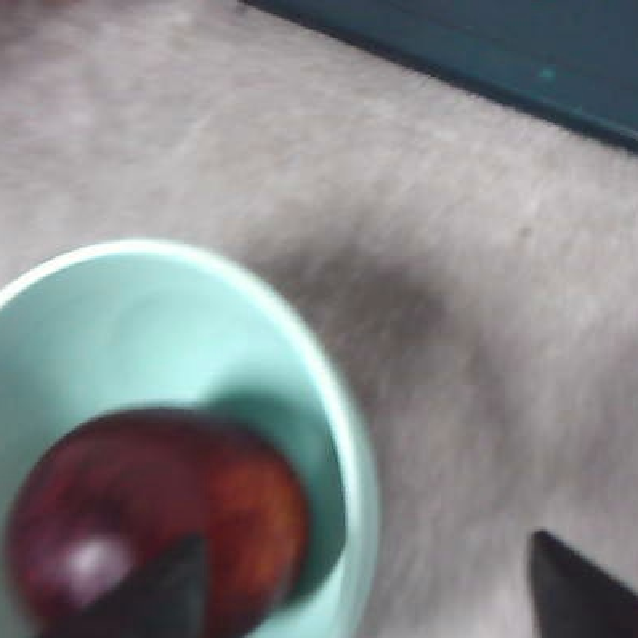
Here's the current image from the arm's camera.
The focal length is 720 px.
the bowl at [355, 465] z distance from camera: 140 mm
L/R offset to the bowl at [355, 465]: 3 mm to the left
left/right shift for the plum at [151, 520]: 43 mm to the left
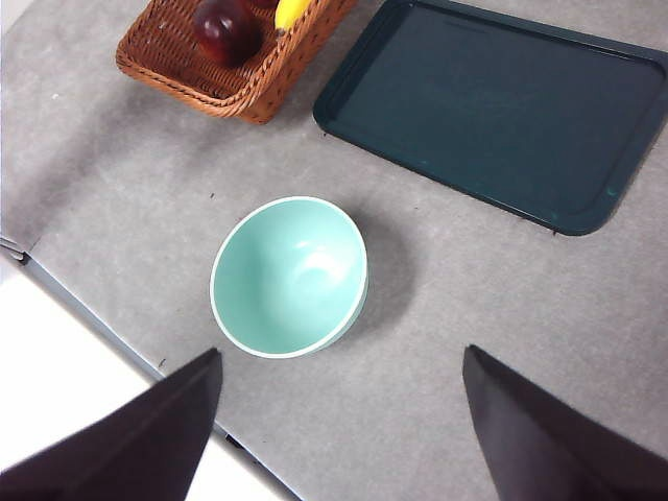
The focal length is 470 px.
the teal bowl at [290, 276] z distance from camera: 388 mm
L/R offset to the teal bowl at [290, 276]: 43 mm to the left
